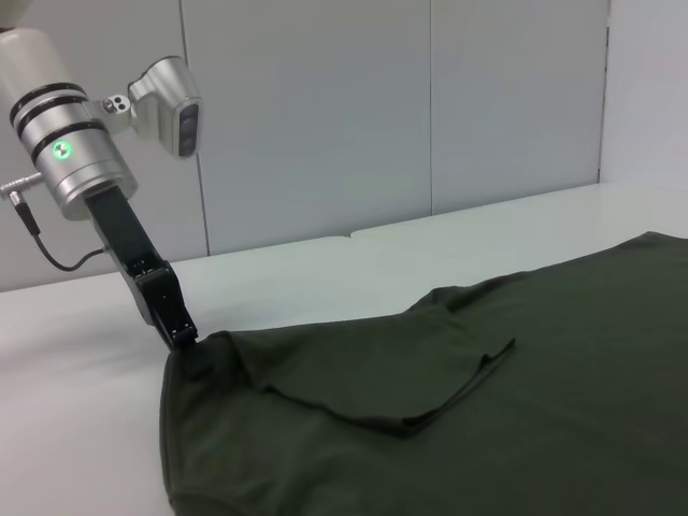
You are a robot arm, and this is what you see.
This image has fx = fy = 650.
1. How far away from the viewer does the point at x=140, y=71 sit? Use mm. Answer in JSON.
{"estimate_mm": 790}
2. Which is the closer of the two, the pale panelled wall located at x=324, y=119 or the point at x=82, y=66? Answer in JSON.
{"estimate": "point at x=82, y=66"}
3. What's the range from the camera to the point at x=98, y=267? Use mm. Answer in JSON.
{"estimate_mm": 813}
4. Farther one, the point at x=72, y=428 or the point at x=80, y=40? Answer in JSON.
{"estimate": "point at x=80, y=40"}
